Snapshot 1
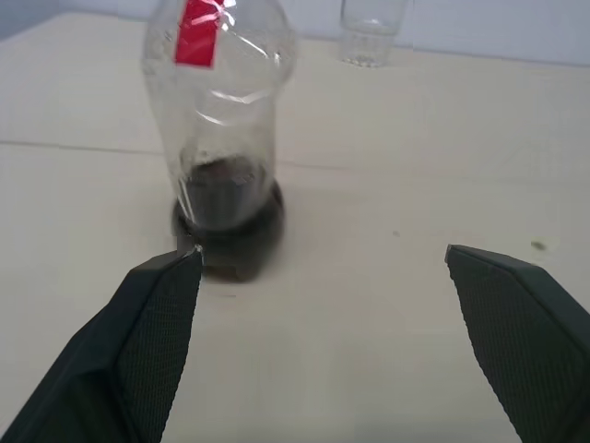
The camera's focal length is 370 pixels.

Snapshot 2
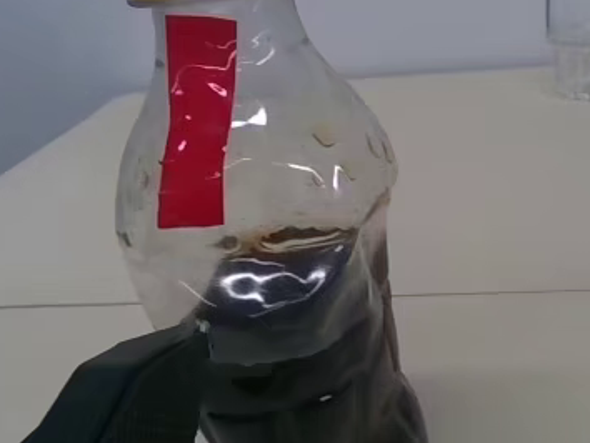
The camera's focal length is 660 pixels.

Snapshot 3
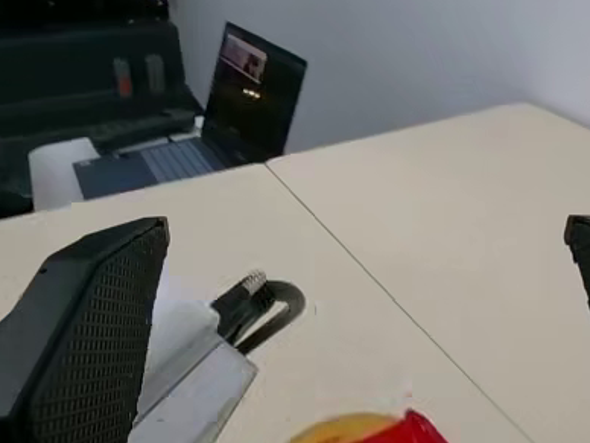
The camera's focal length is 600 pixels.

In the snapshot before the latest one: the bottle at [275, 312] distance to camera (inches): 4.9
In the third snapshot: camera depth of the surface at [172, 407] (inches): 5.2
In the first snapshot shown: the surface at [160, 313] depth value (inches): 2.8
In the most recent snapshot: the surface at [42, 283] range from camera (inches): 2.9
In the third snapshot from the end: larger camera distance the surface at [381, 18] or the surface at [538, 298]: surface at [381, 18]
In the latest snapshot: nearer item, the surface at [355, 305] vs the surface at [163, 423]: surface at [163, 423]
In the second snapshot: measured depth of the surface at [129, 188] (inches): 5.3
